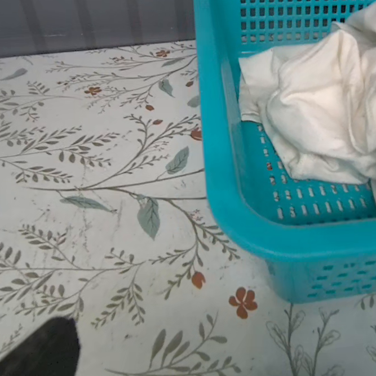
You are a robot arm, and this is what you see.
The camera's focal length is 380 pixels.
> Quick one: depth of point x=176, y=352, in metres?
Looks like 0.22m.
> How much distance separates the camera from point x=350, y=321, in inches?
9in from the camera.
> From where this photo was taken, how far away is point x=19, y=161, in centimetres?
Its depth is about 34cm.
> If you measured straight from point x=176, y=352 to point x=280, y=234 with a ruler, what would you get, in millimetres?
Best guess: 115mm.
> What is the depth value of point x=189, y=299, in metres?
About 0.24m from the camera.
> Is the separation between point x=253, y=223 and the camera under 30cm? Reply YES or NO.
YES.
